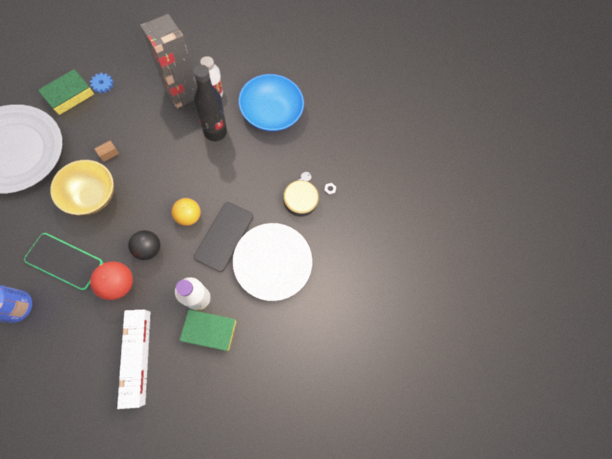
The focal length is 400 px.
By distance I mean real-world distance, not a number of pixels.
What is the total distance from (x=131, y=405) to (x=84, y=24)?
983 millimetres

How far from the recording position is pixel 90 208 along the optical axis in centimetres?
92.1

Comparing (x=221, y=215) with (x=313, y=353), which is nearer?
(x=313, y=353)

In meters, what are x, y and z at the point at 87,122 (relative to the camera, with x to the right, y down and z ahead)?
(-0.546, -0.269, 0.989)

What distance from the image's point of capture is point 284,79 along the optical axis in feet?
3.397

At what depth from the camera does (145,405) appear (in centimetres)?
81.9

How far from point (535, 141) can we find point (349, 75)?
54.9 cm

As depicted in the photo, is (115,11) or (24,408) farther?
(115,11)

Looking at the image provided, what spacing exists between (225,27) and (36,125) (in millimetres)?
553

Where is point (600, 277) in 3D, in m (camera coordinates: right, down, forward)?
(0.746, 0.121, 1.004)

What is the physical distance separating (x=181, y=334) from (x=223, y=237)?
0.234 meters

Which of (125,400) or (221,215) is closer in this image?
(125,400)

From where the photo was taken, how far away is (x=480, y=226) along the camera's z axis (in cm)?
101.2

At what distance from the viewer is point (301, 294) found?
917 mm

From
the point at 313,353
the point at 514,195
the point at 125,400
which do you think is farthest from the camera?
the point at 514,195

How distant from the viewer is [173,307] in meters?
0.881

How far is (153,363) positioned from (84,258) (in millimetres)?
281

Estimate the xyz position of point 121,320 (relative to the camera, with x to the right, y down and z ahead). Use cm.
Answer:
(-40.2, 19.9, 86.2)

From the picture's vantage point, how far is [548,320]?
957 mm

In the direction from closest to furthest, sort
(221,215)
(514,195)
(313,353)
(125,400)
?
1. (125,400)
2. (313,353)
3. (221,215)
4. (514,195)

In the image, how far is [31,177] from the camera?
0.922 m

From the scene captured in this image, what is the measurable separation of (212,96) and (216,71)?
143 mm

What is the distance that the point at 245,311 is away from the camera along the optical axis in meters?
0.893
